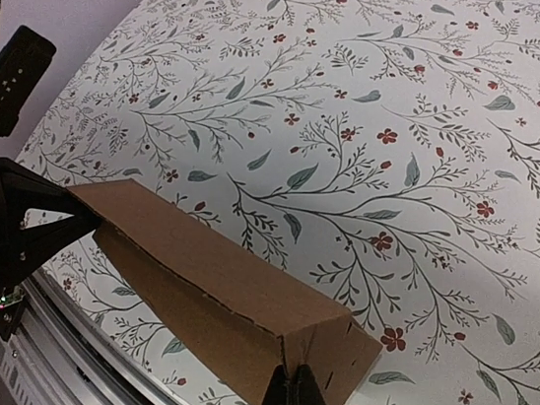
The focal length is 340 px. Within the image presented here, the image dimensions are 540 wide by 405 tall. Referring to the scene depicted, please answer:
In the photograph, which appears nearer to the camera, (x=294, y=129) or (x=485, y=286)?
(x=485, y=286)

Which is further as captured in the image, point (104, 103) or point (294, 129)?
point (104, 103)

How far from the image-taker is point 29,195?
154 mm

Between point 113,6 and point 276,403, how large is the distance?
75.8 centimetres

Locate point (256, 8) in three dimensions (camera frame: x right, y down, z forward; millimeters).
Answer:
(-22, -277, 426)

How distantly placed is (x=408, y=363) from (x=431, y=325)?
0.101 ft

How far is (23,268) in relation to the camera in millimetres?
160

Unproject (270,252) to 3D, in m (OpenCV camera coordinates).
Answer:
(0.000, 0.040, 0.267)

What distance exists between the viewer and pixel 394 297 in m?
0.223

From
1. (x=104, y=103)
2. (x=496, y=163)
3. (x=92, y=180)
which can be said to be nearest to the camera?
(x=496, y=163)

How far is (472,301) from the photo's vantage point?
20.3cm

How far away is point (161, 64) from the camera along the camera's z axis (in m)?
0.433

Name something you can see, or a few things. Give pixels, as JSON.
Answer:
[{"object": "box", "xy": [219, 277]}]

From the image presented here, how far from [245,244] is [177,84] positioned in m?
0.242

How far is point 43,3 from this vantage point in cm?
44.5

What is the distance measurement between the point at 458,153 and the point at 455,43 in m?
0.148

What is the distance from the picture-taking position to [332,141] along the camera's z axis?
0.293 m

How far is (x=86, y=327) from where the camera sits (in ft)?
0.960
